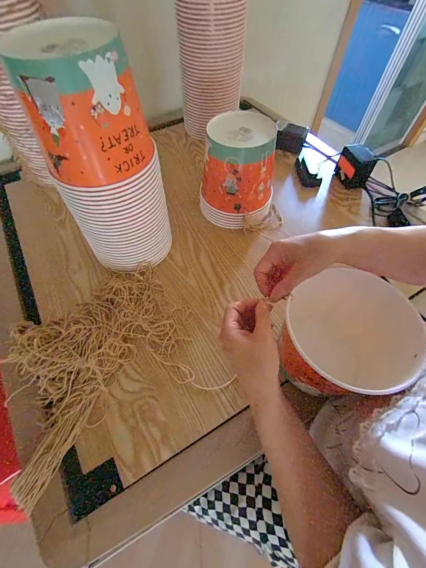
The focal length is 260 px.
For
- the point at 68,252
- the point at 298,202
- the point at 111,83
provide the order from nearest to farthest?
1. the point at 111,83
2. the point at 68,252
3. the point at 298,202

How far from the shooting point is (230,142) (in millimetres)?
466

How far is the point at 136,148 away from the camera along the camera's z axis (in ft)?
1.14

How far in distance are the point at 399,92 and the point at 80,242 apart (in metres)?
2.24

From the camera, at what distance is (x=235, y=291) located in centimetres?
49.1

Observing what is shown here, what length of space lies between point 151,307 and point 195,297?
0.08 m

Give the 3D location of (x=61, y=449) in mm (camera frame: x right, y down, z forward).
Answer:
(-206, 226, 336)

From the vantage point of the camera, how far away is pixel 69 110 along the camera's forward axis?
0.28 meters

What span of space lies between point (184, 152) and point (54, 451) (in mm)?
734

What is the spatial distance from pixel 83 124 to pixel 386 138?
2.40 metres

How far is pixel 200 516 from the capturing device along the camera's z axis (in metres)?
0.47

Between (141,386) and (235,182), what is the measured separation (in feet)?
1.30

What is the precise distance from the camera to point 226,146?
0.45m

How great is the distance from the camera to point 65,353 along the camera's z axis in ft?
1.26

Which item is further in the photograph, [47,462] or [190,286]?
[190,286]

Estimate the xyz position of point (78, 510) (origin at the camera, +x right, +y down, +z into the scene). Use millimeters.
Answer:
(-171, 287, 311)

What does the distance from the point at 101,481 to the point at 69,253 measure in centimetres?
42.3

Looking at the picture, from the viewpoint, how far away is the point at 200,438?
1.169 feet

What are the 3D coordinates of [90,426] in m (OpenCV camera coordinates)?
(-0.174, 0.203, 0.353)

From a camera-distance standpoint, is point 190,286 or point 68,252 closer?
point 190,286

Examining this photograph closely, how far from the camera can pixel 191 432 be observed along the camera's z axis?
358 millimetres

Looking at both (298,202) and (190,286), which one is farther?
(298,202)

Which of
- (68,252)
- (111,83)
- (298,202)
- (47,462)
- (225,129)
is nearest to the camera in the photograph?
(111,83)
